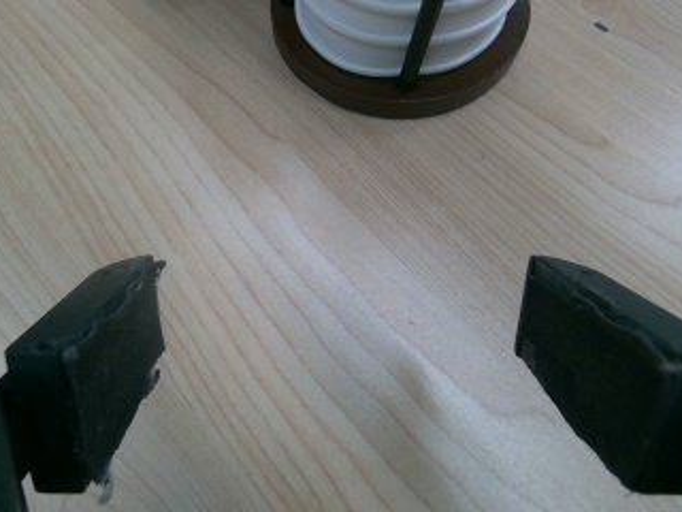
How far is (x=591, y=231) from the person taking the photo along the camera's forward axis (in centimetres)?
17.5

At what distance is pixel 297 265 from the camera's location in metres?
0.17

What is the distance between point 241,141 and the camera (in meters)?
0.18

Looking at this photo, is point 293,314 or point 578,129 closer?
point 293,314

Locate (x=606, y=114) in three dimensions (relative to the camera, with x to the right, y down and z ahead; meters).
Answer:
(0.106, -0.057, 0.194)

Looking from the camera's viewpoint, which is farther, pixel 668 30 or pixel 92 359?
pixel 668 30

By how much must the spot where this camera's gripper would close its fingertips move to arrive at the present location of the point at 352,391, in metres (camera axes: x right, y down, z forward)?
(0.004, 0.037, 0.038)

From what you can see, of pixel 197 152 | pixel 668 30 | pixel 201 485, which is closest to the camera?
pixel 201 485

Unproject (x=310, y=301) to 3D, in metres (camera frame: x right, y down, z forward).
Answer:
(-0.011, 0.016, 0.161)

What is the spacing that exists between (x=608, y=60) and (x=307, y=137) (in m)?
0.13

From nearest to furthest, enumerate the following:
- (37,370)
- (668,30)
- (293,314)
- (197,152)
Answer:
(37,370) → (293,314) → (197,152) → (668,30)

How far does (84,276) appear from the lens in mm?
160

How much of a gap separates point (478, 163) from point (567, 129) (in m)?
0.04

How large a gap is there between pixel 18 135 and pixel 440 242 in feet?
0.57

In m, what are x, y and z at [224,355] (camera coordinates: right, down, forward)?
(-0.039, 0.033, 0.152)

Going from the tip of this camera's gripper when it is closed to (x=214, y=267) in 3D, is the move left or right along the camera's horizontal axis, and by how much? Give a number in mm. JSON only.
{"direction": "left", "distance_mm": 45}

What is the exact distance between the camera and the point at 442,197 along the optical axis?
17.7cm

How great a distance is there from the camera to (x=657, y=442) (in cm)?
6.9

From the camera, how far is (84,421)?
6.2cm

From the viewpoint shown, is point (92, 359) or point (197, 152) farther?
point (197, 152)

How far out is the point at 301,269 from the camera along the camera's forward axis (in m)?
0.17

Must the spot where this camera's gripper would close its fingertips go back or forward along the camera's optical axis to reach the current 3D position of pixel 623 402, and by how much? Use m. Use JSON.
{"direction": "back", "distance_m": 0.039}

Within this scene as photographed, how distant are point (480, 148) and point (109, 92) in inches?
6.10

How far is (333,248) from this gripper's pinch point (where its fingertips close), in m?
0.06

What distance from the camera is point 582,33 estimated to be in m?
0.21

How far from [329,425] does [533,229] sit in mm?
101
